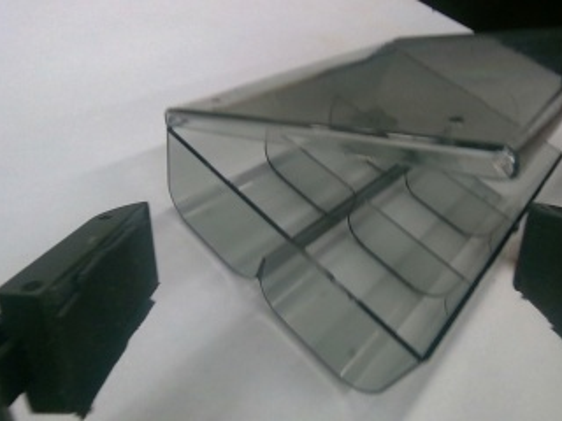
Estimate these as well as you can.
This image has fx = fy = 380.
Let me know the depth of point (239,367).
Point (239,367) is at a depth of 140 mm.
how far away is point (494,332) from the camera in this shot
In this image, the depth of point (494,332) is roughly 174 mm.
Which is the more faraway one, point (57,164) or point (157,132)?
Ranking point (57,164) and point (157,132) by depth, the farther comes out as point (157,132).
Point (215,41) is how far from the camera?
The range from the camera to point (215,41) is 304 mm.
What distance separates point (273,57) from the camera?
In camera coordinates, point (273,57) has a depth of 309 mm.
What's the depth to point (81,27)?
Looking through the camera, point (81,27) is about 273 mm away.
